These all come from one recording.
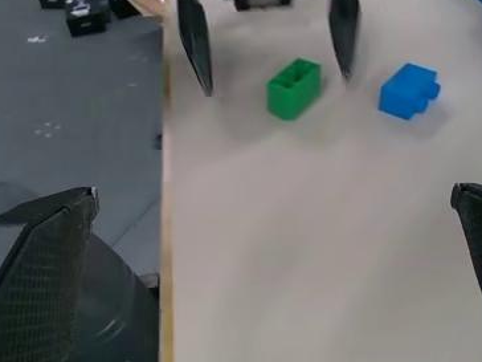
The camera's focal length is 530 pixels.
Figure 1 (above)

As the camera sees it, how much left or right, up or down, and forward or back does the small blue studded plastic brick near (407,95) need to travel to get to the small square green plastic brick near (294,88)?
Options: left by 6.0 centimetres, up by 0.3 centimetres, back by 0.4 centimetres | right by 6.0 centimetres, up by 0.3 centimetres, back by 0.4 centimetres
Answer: left by 6.0 centimetres, up by 0.3 centimetres, back by 0.4 centimetres
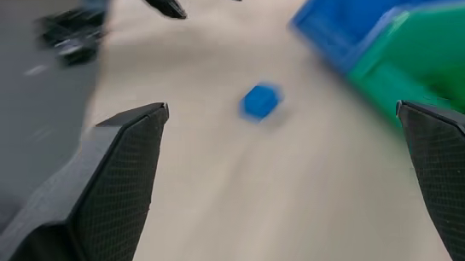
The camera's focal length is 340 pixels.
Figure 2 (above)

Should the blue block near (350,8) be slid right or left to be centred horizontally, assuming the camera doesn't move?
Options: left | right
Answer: left
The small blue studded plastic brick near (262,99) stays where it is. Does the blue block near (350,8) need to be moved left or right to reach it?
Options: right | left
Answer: left
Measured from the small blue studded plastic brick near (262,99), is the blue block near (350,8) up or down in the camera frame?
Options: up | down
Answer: up
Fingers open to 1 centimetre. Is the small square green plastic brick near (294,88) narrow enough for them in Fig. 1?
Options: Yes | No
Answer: No
